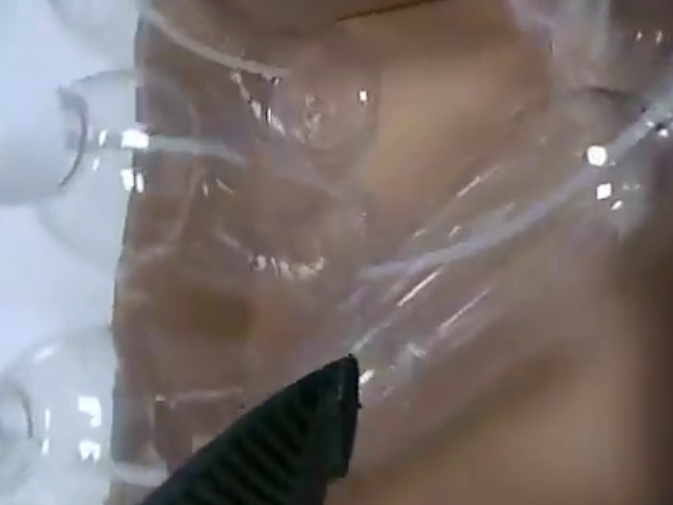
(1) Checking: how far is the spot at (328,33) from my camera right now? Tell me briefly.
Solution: Looks like 25.6 centimeters.
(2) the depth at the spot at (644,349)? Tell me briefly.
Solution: It's about 18.4 centimeters away.
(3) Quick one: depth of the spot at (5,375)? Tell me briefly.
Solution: Close to 29.9 centimeters.
